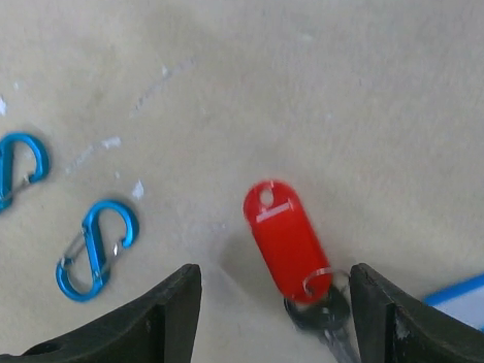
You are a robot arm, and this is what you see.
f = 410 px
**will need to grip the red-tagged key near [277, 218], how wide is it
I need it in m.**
0.02m, roughly.

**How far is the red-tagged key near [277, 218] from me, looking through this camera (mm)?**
Looks like 152mm.

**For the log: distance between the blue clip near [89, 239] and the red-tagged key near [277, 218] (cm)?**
They're about 8cm apart.

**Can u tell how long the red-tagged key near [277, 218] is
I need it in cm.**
around 5cm

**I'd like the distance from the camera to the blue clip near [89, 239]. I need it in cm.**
Somewhere near 17cm.

